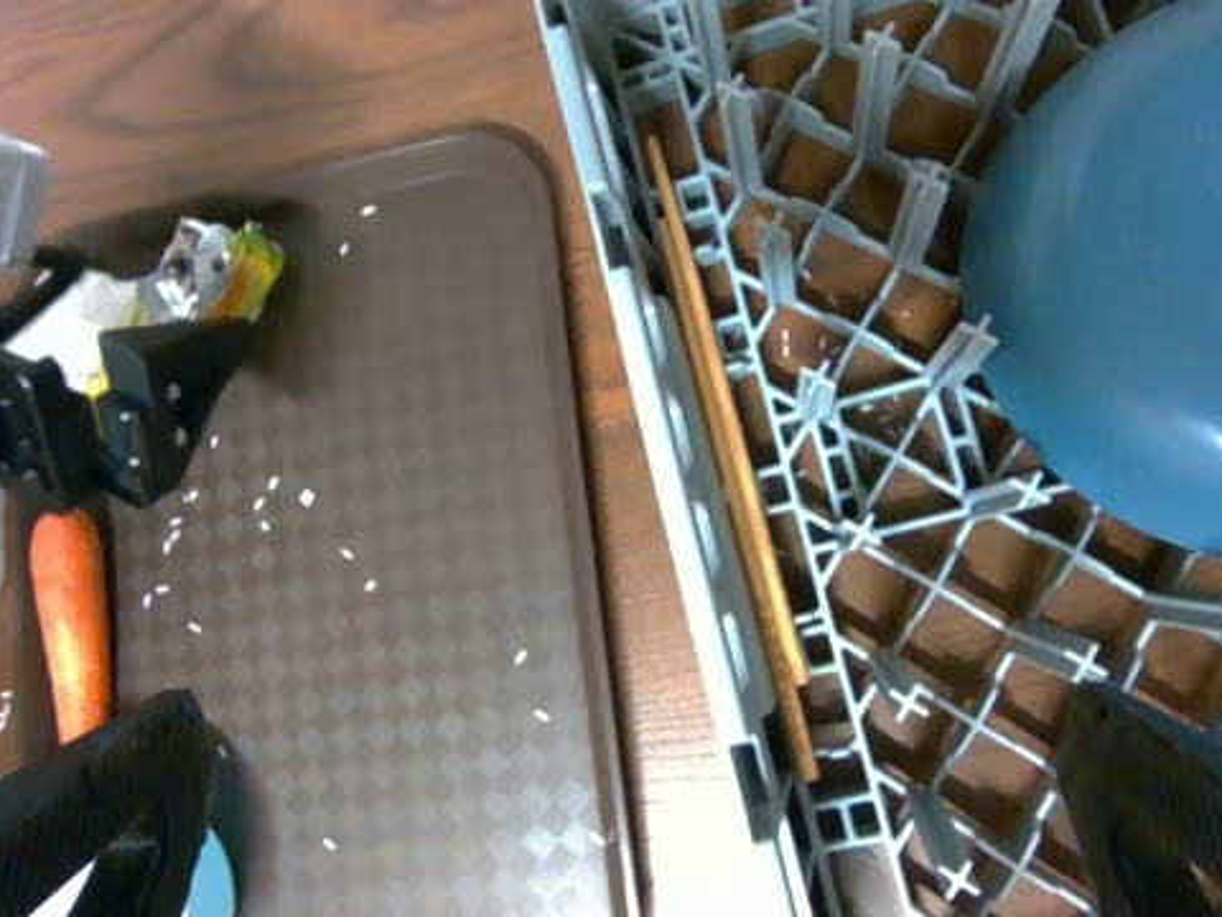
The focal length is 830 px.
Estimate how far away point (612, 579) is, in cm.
36.7
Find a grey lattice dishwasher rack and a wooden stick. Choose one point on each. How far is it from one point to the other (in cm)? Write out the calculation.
Grey lattice dishwasher rack: at (981, 594), depth: about 33.4 cm
Wooden stick: at (782, 648), depth: about 32.5 cm
Difference across the image: about 8.5 cm
Depth difference = 33.4 - 32.5 = 0.9 cm
Straight-line distance = sqrt(difference across the image^2 + depth difference^2) = sqrt(8.5^2 + 0.9^2) = 8.5 cm
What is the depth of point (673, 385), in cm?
30.0
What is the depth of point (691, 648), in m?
0.356
